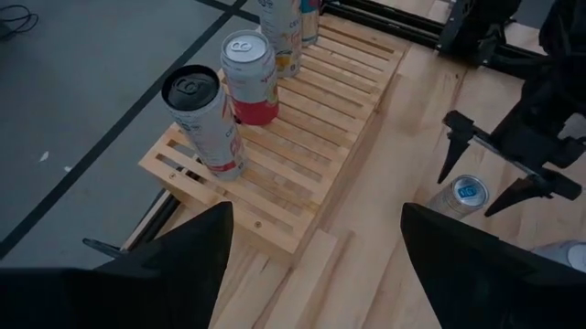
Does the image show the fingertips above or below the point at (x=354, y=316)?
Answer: Above
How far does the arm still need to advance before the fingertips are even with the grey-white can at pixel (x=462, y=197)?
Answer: 28.6 cm
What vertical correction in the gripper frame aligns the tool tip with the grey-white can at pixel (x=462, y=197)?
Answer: Down: 12.9 cm
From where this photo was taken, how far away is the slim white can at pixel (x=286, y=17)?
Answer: 37.9 cm
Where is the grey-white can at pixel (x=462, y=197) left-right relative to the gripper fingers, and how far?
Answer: Right: 22.9 cm
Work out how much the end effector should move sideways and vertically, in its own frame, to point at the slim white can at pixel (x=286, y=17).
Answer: Left: 2.3 cm; up: 10.7 cm
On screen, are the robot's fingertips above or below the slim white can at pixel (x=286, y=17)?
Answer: Below
